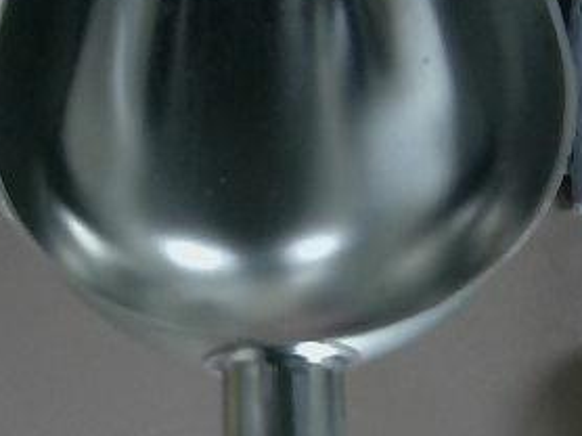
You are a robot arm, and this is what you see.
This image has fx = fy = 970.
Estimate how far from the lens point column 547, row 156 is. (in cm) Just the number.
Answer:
12.3
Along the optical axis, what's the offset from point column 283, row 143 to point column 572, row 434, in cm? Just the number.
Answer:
34.8
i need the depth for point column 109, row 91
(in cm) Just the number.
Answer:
11.4
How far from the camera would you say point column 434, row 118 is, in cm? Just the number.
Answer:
11.6
